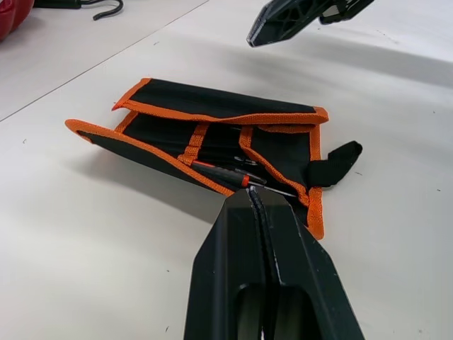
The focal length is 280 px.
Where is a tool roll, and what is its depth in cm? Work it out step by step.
Pixel: (181, 130)
Edges: (127, 92), (338, 181)
Size in pixels = √((338 - 127)² + (181 - 92)²) = 229 px
Physical size ≈ 18.0 cm
Depth = focal length · physical size / size in pixels = 280 · 18.0 / 229 = 22.0 cm
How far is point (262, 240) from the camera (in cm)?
6.6
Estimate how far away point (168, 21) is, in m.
0.379
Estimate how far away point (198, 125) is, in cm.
22.2
